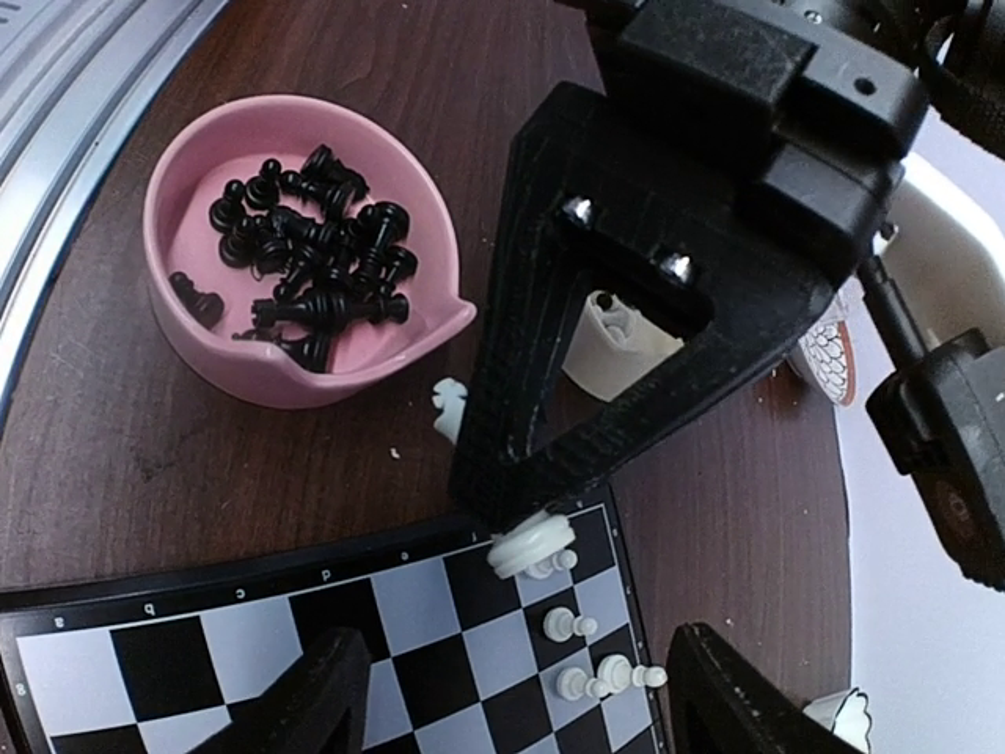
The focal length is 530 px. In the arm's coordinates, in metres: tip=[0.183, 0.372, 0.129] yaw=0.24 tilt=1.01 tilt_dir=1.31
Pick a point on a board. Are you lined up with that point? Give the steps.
Board: pixel (134, 666)
Where the gripper would land if lowered vertically: (328, 622)
Offset right in the image ≈ -0.071 m
Offset up in the image ≈ -0.021 m
Image right, in the arm's axes = (cos(yaw), sin(yaw)) = (cos(0.24), sin(0.24)) = (0.971, 0.238)
Image up, in the arm's axes = (-sin(yaw), cos(yaw)) = (-0.238, 0.971)
Move = offset right × image right + offset up × image up = -0.071 × (0.971, 0.238) + (-0.021) × (-0.238, 0.971) = (-0.064, -0.037) m
New position = tip + move = (0.183, 0.372) + (-0.064, -0.037) = (0.119, 0.335) m
Length of the move = √((-0.064)² + (-0.037)²) = 0.074 m
Lined up (within 0.02 m)? 0.074 ≥ 0.02, so no
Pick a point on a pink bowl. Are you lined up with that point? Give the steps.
Pink bowl: pixel (228, 142)
Where the gripper would land if lowered vertically: (328, 622)
Offset right in the image ≈ -0.079 m
Offset up in the image ≈ 0.175 m
Image right, in the arm's axes = (cos(yaw), sin(yaw)) = (cos(0.24), sin(0.24)) = (0.971, 0.238)
Image up, in the arm's axes = (-sin(yaw), cos(yaw)) = (-0.238, 0.971)
Move = offset right × image right + offset up × image up = -0.079 × (0.971, 0.238) + 0.175 × (-0.238, 0.971) = (-0.118, 0.151) m
New position = tip + move = (0.183, 0.372) + (-0.118, 0.151) = (0.065, 0.523) m
Length of the move = √((-0.118)² + 0.151²) = 0.192 m
Lined up (within 0.02 m)? 0.192 ≥ 0.02, so no
